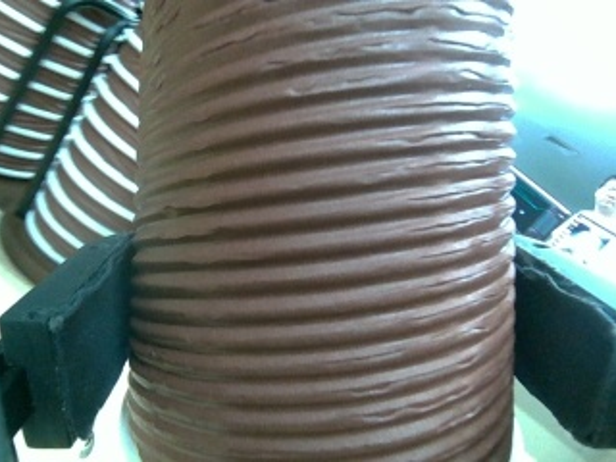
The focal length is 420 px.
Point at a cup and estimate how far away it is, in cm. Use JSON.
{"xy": [322, 239], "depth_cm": 5.8}
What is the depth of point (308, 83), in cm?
5.8
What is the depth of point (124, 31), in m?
0.20
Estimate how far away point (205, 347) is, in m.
0.06
